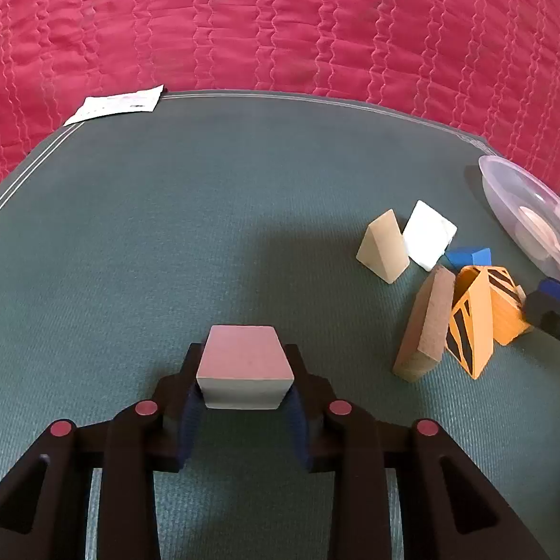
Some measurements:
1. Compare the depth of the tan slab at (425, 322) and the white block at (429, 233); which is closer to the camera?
tan slab
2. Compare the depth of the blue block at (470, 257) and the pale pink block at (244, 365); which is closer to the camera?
pale pink block
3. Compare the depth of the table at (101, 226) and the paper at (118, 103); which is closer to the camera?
table
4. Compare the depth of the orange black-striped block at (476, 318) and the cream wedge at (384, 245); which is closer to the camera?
orange black-striped block
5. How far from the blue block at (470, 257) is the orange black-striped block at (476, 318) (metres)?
0.066
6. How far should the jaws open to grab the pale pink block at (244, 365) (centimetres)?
3.1
